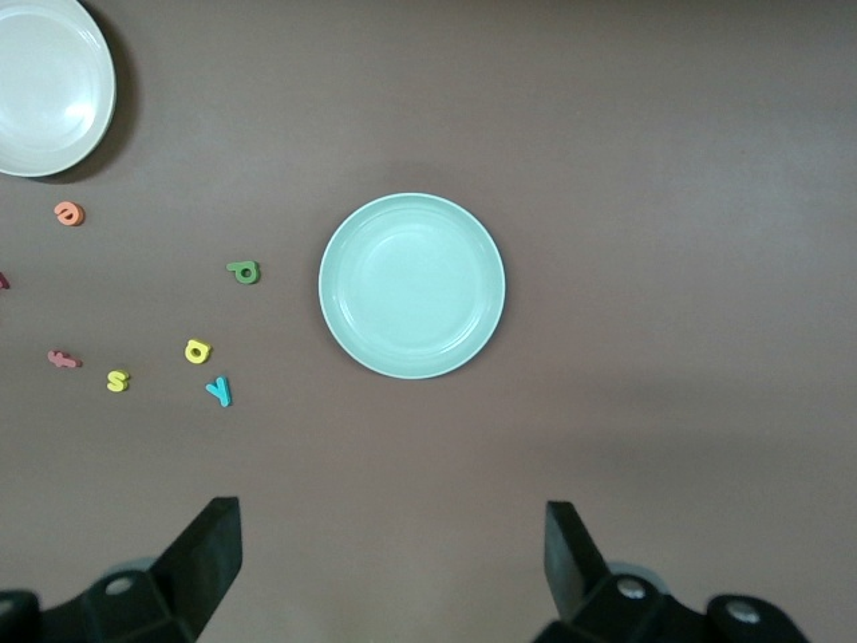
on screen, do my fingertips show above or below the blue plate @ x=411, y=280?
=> Below.
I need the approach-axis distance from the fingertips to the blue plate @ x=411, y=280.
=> 42.0 centimetres.
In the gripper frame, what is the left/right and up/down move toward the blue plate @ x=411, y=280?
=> 0.8 centimetres to the left, 5.9 centimetres up.
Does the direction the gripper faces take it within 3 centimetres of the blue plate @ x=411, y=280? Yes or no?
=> No.
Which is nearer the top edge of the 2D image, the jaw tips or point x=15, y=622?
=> The jaw tips.
